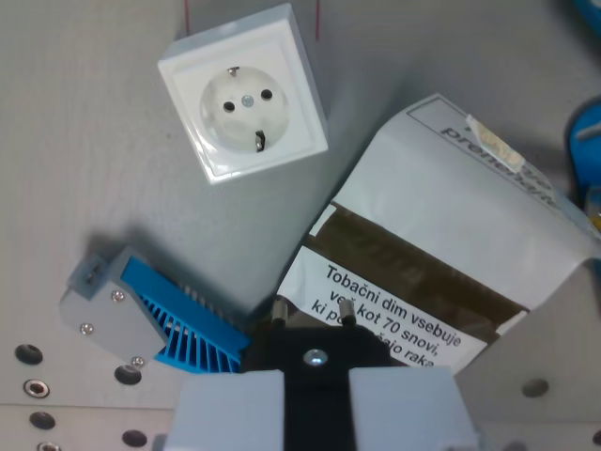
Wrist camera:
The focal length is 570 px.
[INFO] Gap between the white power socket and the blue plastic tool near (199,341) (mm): 85
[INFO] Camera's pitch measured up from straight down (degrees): 27
